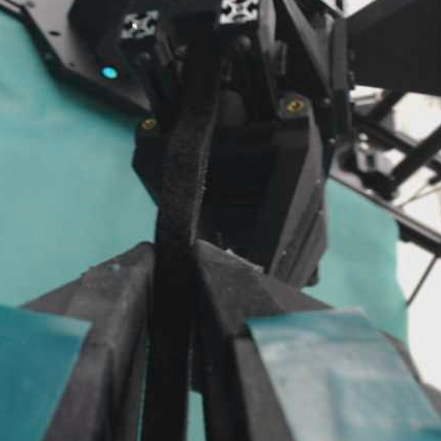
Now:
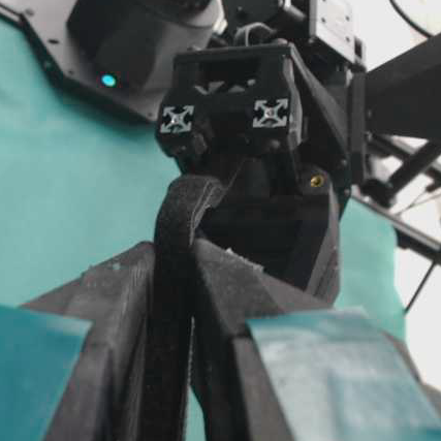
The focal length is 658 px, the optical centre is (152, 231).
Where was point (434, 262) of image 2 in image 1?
[436, 256]
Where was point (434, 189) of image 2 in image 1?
[436, 181]
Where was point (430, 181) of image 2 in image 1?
[432, 173]
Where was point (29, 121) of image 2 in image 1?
[30, 113]
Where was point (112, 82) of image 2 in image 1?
[113, 74]
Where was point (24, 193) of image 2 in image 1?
[24, 186]
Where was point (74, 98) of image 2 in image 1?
[75, 90]
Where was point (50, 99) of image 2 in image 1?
[50, 91]
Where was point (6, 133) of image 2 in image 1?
[7, 126]
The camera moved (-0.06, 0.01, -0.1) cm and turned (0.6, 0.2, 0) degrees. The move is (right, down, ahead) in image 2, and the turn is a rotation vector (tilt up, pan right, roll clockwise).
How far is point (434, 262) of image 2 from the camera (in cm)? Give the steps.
Same point in image 1: (436, 256)
Lens distortion: small
With the camera's turn undone = (436, 256) rotated by (-0.6, -0.2, 0) degrees = (433, 263)
Disparity in x = 433 - 434 = -1 px, too small to triangulate
Estimated depth ~ 61.4 cm
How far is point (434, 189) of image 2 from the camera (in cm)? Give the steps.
Same point in image 1: (436, 181)
Lens distortion: small
With the camera's turn undone = (436, 181) rotated by (-0.6, -0.2, 0) degrees = (433, 188)
Disparity in x = 433 - 434 = -1 px, too small to triangulate
Estimated depth ~ 85.1 cm
